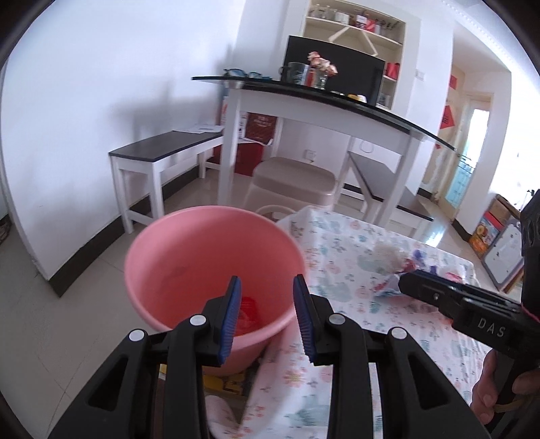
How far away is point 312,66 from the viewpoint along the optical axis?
107.2 centimetres

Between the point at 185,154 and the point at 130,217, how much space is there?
435mm

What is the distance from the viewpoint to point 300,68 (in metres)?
0.613

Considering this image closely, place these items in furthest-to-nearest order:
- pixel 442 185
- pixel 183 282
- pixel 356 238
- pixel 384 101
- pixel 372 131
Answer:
pixel 442 185, pixel 384 101, pixel 372 131, pixel 356 238, pixel 183 282

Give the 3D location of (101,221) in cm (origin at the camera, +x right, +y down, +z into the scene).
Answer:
(-80.4, -4.0, 76.8)

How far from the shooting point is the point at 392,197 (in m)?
0.627

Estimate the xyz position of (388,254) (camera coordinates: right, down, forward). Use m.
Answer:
(0.211, 0.045, 0.321)

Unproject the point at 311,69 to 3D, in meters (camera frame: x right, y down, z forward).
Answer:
(0.288, -1.065, 1.065)

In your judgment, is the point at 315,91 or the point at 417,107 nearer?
the point at 315,91

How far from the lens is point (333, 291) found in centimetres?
27.4

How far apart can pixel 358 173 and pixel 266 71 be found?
1.256 m

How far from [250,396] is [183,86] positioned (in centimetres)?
147.0

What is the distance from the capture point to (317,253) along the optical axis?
0.328 m

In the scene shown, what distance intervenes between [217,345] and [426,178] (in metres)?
3.636

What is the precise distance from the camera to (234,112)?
0.594 metres

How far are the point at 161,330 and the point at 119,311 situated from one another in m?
0.693

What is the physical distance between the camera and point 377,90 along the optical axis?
1105 millimetres

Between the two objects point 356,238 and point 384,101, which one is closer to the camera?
point 356,238

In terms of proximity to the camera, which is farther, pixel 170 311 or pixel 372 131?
pixel 372 131

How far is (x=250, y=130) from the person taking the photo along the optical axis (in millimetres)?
1605

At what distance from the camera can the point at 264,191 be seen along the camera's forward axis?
63.0cm

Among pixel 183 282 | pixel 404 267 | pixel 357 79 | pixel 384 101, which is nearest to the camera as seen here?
pixel 404 267

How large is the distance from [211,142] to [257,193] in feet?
2.055
